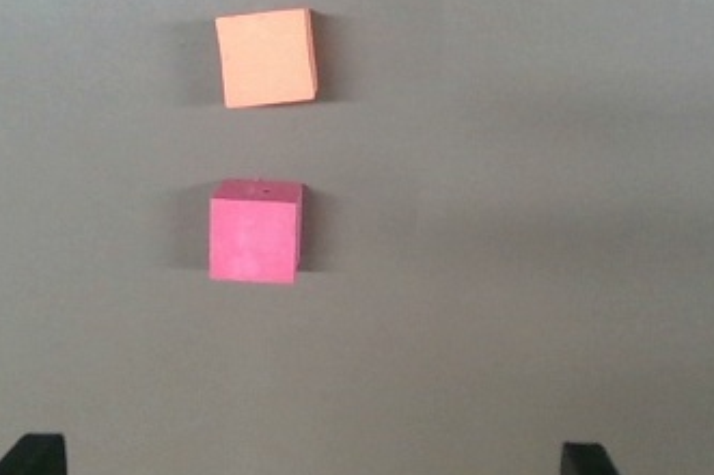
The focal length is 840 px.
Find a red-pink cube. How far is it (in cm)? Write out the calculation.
Pixel: (257, 216)
Edges: (252, 282), (257, 180)
Size in pixels = √((257 - 252)² + (282 - 180)²) = 102 px
Real size ≈ 7.4 cm
Distance from the camera = focal length · real size / size in pixels = 840 · 7.4 / 102 = 60.9 cm
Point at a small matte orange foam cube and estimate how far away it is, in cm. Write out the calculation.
Pixel: (266, 46)
Edges: (222, 64), (314, 53)
Size in pixels = √((314 - 222)² + (64 - 53)²) = 93 px
Real size ≈ 6.0 cm
Distance from the camera = focal length · real size / size in pixels = 840 · 6.0 / 93 = 54.2 cm
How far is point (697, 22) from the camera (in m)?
0.615
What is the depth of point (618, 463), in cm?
68.9
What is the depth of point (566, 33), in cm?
61.5
